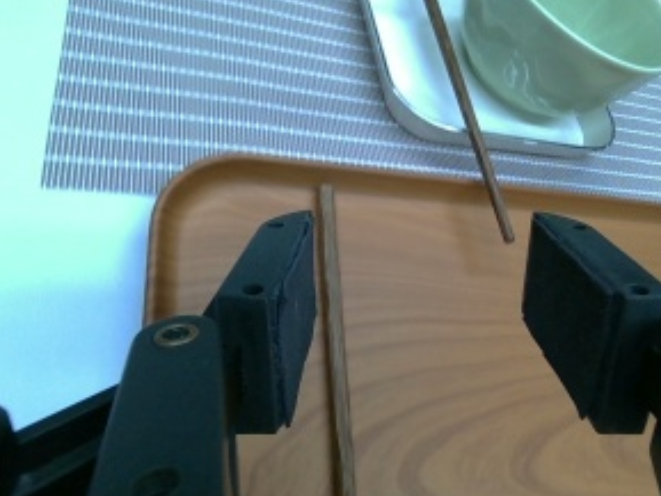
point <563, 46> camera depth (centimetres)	21.2
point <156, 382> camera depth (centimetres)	6.6
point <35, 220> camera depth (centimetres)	17.2
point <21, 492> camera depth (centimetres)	6.5
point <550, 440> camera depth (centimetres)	18.3
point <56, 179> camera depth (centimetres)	18.1
